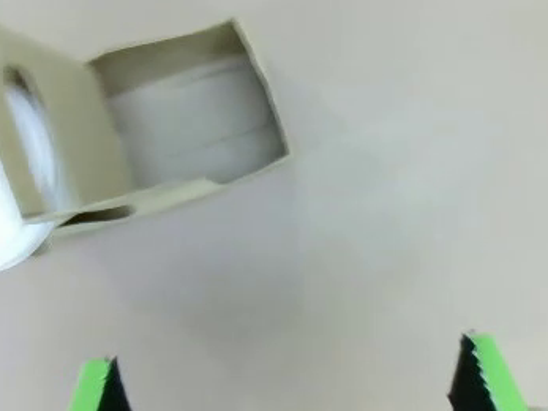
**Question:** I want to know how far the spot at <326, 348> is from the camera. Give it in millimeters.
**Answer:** Looks like 395 mm.

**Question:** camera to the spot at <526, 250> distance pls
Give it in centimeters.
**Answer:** The depth is 38.6 cm.

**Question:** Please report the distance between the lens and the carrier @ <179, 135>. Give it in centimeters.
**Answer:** I'd say 39.6 cm.

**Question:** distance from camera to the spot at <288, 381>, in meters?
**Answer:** Estimated at 0.397 m.

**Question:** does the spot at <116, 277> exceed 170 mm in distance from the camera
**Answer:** Yes

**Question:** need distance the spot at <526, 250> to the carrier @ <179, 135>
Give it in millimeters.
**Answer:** Around 262 mm.

